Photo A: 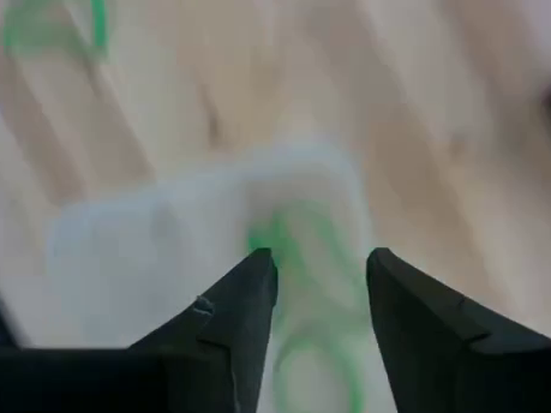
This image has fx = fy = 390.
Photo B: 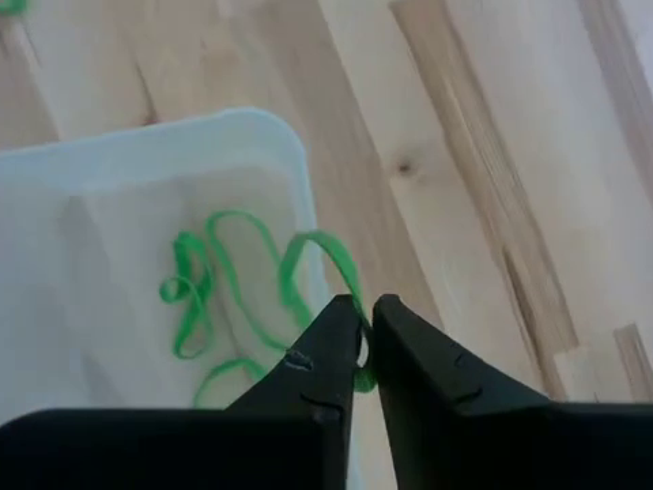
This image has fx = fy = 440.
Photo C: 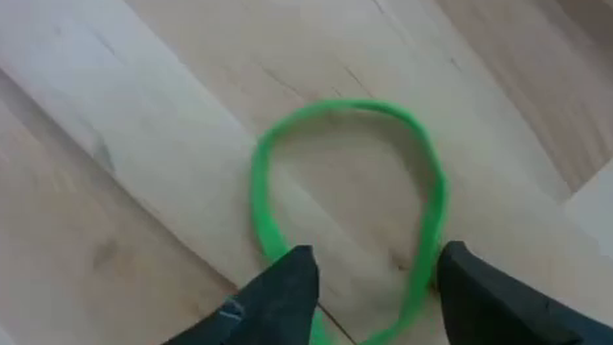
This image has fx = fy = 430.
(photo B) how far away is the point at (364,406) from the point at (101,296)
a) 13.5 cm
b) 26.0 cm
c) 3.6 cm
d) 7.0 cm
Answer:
a
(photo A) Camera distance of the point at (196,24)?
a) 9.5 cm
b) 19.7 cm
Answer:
b
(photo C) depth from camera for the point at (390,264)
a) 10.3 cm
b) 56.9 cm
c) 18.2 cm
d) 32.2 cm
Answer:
a
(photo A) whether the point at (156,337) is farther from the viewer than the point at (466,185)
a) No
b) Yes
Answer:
a
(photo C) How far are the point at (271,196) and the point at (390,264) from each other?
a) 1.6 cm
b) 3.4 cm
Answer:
b
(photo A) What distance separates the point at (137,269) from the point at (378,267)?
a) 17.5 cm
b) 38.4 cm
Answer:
a
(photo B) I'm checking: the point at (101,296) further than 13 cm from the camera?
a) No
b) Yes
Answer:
b
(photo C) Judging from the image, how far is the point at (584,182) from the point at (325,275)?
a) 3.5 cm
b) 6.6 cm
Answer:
b
